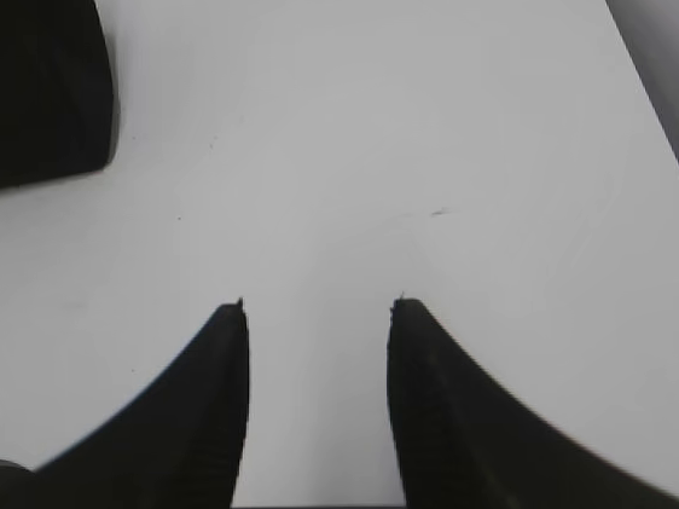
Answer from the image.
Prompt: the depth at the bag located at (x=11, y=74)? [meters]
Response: About 0.338 m.

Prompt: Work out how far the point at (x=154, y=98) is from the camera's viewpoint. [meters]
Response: About 0.445 m.

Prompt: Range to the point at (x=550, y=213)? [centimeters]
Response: About 39.6 cm.

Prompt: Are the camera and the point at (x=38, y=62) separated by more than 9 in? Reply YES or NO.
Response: YES.

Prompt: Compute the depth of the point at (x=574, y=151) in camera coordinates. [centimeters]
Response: About 42.2 cm.

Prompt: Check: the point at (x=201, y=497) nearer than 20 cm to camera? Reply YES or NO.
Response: YES.

